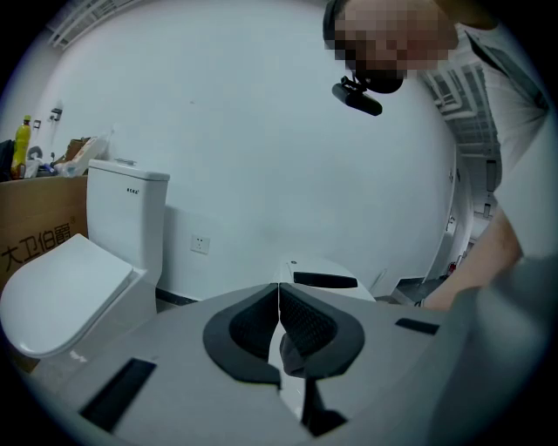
Say how far the point at column 369, row 117 is from the point at column 165, row 209.
A: 180 cm B: 110 cm
B
If I'm looking through this camera, how far away is the point at column 200, row 212?
A: 219 cm B: 458 cm C: 105 cm D: 50 cm
D
Quick one: depth of the point at column 234, row 187?
A: 78 cm B: 21 cm C: 51 cm D: 33 cm
C
From this vantage point, how far off is the point at column 386, row 160?
A: 27 cm B: 59 cm
B
The point at column 291, row 131 closer than 23 cm to the lens?
A: Yes B: No
B
